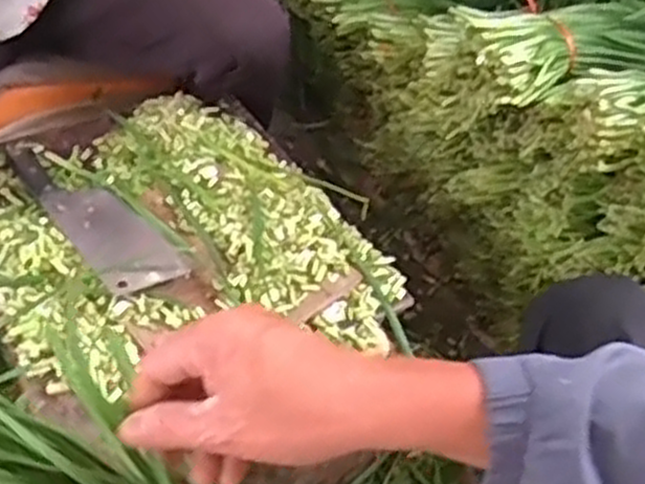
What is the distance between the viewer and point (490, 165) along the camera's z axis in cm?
103.7

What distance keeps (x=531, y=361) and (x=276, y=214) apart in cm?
52.3

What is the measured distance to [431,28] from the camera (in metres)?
1.14

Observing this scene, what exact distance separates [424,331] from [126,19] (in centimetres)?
59.6

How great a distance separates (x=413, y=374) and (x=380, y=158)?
0.96 m

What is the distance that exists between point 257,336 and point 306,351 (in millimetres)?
26

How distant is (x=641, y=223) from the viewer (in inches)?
34.12

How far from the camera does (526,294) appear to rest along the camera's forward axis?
1058mm

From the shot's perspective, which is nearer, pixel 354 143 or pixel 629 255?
pixel 629 255

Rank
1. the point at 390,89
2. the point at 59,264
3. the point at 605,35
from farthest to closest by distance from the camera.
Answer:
the point at 390,89 → the point at 605,35 → the point at 59,264

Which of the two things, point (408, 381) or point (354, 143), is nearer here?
point (408, 381)

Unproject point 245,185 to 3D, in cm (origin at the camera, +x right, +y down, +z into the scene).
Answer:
(-8.8, -6.4, 95.2)

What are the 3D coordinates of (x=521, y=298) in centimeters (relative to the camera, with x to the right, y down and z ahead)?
(25.9, 7.3, 106.7)

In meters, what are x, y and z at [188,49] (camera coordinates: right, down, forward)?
(-0.175, -0.252, 1.093)

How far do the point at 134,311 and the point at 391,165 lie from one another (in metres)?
0.61

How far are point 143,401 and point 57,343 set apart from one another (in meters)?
0.39

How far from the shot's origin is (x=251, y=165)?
0.99 meters

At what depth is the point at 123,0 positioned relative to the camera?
1.06 meters

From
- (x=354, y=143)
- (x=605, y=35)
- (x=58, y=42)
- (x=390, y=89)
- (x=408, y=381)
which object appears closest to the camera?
(x=408, y=381)

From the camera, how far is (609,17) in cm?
99.9

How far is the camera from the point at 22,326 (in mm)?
796

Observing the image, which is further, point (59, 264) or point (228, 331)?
point (59, 264)

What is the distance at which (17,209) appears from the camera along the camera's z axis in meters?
0.91
